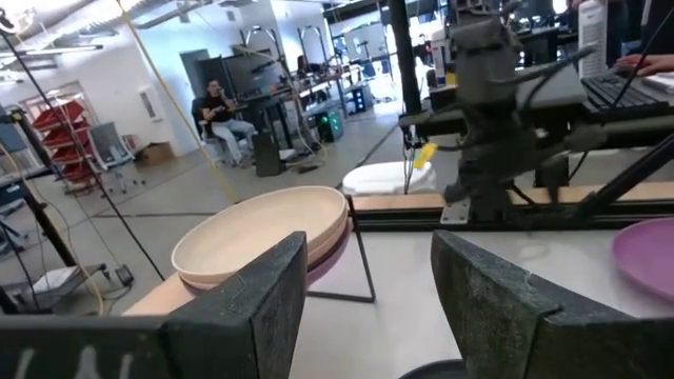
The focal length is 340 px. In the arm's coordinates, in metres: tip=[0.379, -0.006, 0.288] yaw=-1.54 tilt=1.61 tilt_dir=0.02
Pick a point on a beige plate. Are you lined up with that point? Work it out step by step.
Beige plate: pixel (237, 235)
Spot straight below the gripper: below the image
Offset right in the image ≈ -0.158 m
Offset up in the image ≈ 0.281 m
Image right, in the arm's axes = (cos(yaw), sin(yaw)) = (cos(-1.54), sin(-1.54)) = (0.031, -1.000)
Image up, in the arm's axes = (-sin(yaw), cos(yaw)) = (1.000, 0.031)
Move = offset right × image right + offset up × image up = -0.158 × (0.031, -1.000) + 0.281 × (1.000, 0.031) = (0.276, 0.167) m
New position = tip + move = (0.379, -0.006) + (0.276, 0.167) = (0.655, 0.161) m
Distance to move = √(0.276² + 0.167²) = 0.323 m
Lined up (within 0.02 m)? 0.323 ≥ 0.02, so no
